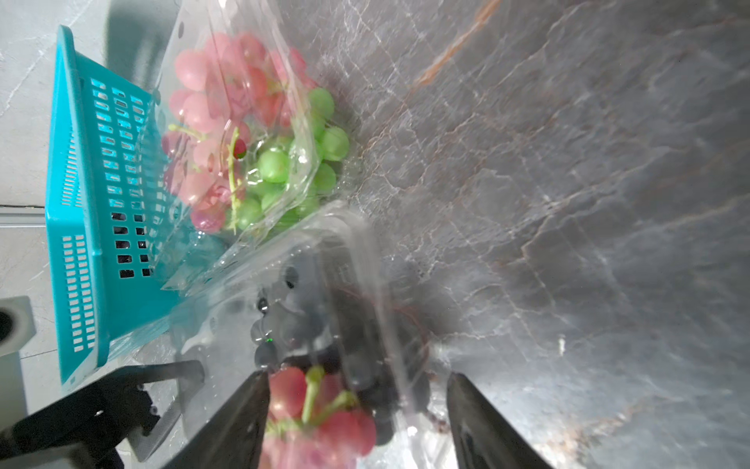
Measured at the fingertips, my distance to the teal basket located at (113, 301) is 187 millimetres.
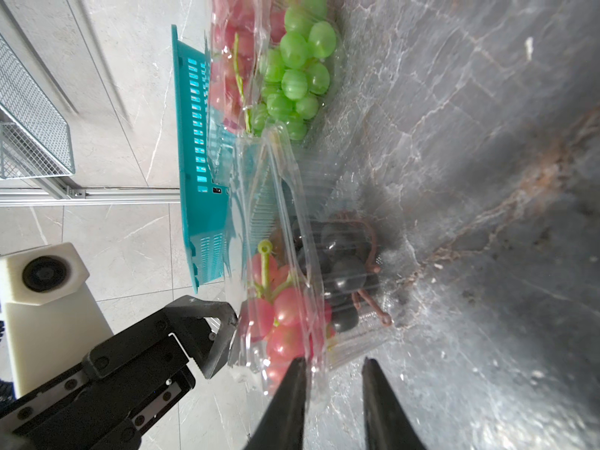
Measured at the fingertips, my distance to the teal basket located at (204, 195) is 222 millimetres.
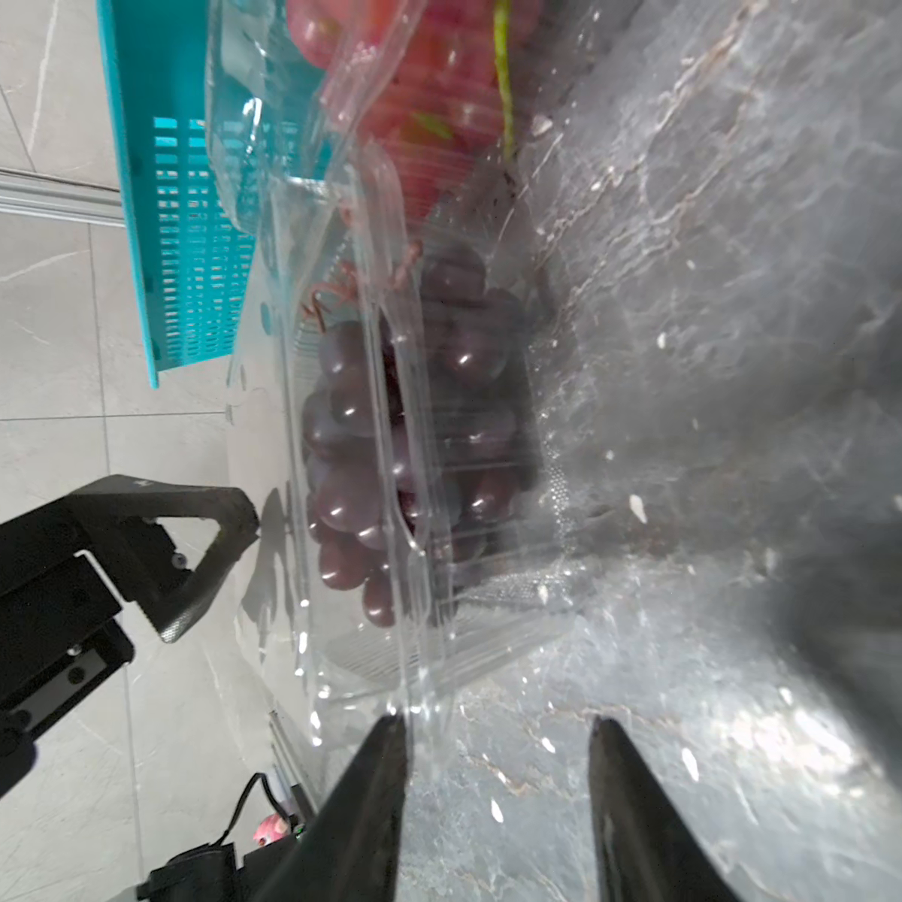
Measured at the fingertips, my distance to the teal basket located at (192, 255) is 319 millimetres.
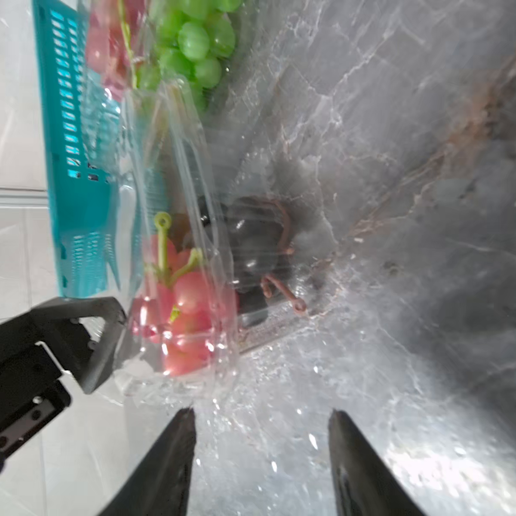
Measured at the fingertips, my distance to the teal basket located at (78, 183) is 236 millimetres.
